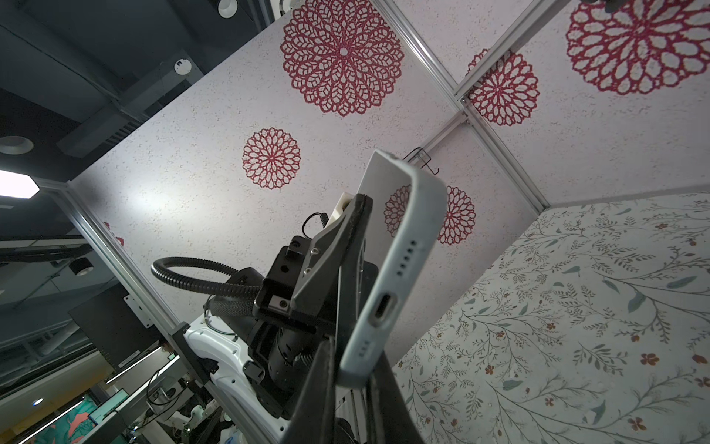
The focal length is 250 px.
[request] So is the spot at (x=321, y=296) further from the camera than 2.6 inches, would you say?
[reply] Yes.
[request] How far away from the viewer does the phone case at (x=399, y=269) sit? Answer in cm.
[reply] Maybe 6.4 centimetres.
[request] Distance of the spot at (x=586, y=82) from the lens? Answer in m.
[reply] 0.500 metres, roughly.
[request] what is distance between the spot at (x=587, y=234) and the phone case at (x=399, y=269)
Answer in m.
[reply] I get 0.682 metres.
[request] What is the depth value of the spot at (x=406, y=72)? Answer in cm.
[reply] I'd estimate 77.6 centimetres.
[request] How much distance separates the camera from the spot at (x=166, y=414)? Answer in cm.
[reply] 76.4 centimetres or so.
